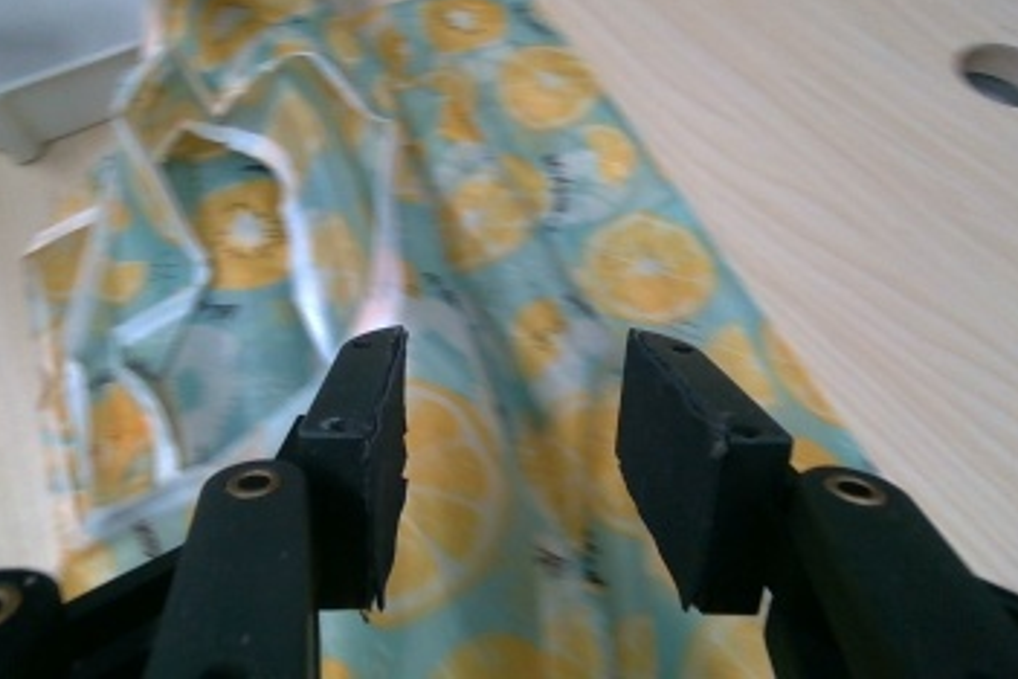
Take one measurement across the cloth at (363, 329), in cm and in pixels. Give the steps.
Physical span ≈ 29.5 cm
Edge pixels: (36, 329), (772, 329)
Span in the image = 772 - 36 = 736 px
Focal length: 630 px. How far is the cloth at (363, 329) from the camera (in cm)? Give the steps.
Depth = focal length * physical span / span in the image = 630 * 29.5 / 736 = 25.3 cm
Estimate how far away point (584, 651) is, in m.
0.19
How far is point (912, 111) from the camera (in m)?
0.31
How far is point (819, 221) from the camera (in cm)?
28.2
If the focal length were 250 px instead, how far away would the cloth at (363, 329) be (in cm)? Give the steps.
Depth = focal length * physical span / span in the image = 250 * 29.5 / 736 = 10.0 cm
